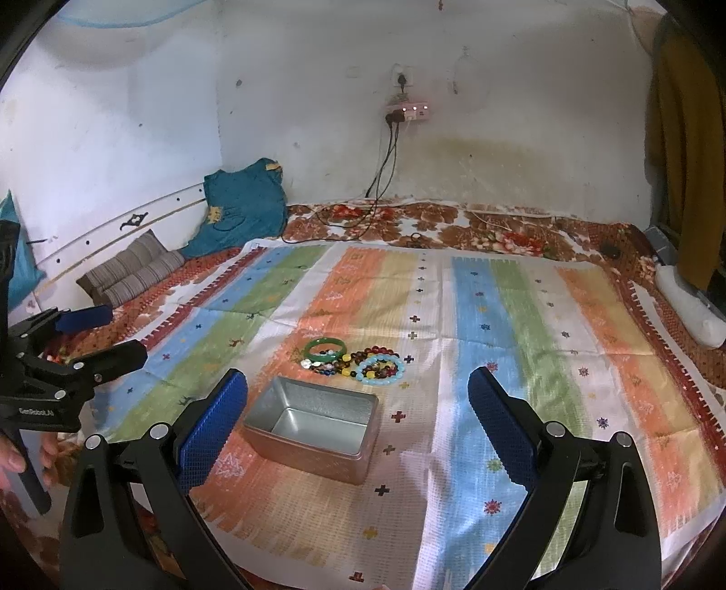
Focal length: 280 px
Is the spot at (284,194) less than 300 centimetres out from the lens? Yes
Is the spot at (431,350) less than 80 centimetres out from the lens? Yes
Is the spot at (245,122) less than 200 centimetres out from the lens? Yes
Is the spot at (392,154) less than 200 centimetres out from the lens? Yes
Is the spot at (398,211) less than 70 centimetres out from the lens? No
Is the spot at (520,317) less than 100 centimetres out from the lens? Yes
